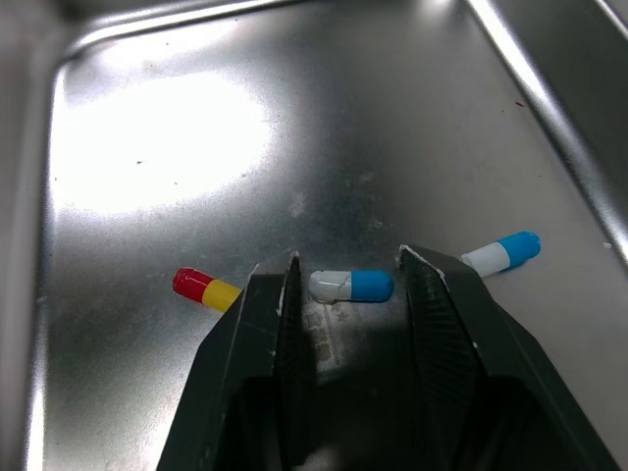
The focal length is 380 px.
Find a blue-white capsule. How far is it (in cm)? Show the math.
Position in the image: (358, 285)
Edges: (308, 287), (392, 285)
Span in the image = √((392 − 308)² + (287 − 285)²) = 84 px
Actual span ≈ 2.2 cm
Depth = focal length × actual span / span in the image = 380 × 2.2 / 84 = 10.0 cm
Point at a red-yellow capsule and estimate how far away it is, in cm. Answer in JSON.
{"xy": [194, 285], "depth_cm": 9.7}
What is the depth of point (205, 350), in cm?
6.5
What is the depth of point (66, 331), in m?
0.096
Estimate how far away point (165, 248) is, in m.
0.105
